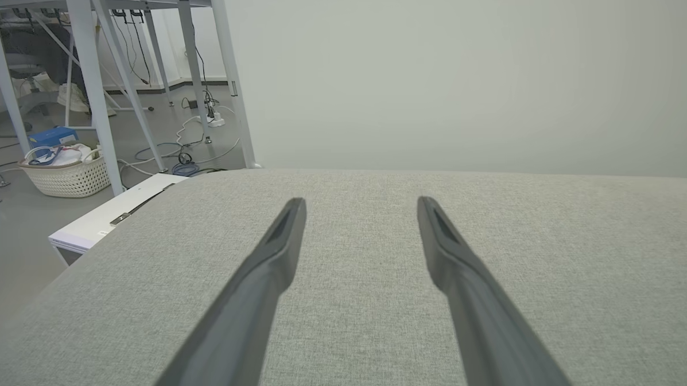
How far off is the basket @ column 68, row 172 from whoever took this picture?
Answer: 106.3 centimeters or so.
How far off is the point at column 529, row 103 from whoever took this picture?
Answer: 59.4 centimeters or so.
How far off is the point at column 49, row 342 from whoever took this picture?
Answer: 22.4 centimeters or so.
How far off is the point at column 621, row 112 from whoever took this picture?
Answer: 57.9 centimeters or so.
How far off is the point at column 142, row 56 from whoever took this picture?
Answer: 224.4 centimeters or so.
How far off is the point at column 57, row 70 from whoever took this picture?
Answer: 187.4 centimeters or so.
